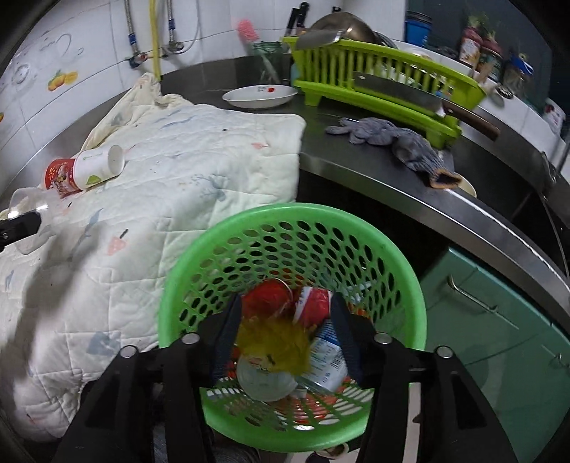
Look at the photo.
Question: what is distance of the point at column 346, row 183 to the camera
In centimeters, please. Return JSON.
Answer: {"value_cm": 29.3}

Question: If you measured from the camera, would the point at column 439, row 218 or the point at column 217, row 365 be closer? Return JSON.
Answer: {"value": "point at column 217, row 365"}

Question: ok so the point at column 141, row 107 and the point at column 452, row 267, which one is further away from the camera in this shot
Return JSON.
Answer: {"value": "point at column 141, row 107"}

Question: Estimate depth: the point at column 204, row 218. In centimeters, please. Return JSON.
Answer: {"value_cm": 27.9}

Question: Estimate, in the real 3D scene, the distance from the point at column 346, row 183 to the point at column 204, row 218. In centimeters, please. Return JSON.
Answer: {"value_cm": 20.1}

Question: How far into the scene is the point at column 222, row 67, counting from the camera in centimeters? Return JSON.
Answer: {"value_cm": 53.9}

